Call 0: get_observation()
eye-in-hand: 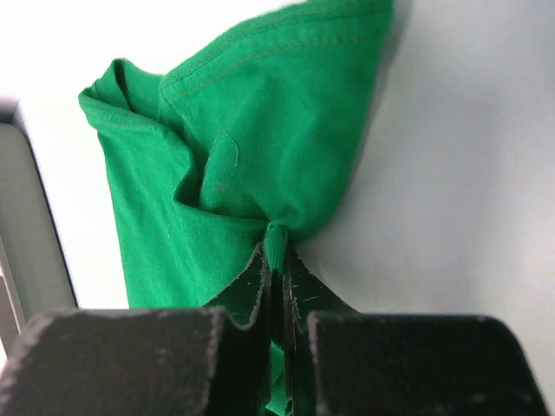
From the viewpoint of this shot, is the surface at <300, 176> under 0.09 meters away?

No

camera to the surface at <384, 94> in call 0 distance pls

Roughly 0.122 meters from the viewpoint.

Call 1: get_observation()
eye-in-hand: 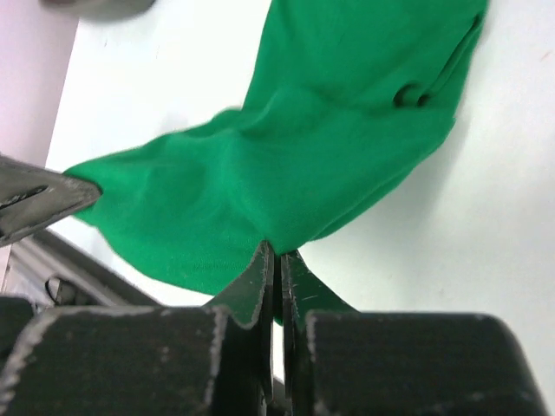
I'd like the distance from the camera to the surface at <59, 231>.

Estimated at 0.580 meters.

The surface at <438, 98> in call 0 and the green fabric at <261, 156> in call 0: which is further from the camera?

The green fabric at <261, 156> in call 0, I'd say.

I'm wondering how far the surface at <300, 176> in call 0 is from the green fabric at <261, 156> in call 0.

About 0.020 meters apart.

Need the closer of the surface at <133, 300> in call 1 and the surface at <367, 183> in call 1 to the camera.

The surface at <367, 183> in call 1.

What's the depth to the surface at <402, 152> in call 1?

0.239 meters or so.

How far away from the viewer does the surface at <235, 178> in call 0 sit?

Close to 0.148 meters.

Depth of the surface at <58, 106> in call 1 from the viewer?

Maybe 0.615 meters.

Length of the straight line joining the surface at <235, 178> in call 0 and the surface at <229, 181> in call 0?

About 0.003 meters.

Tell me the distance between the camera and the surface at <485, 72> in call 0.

About 0.101 meters.

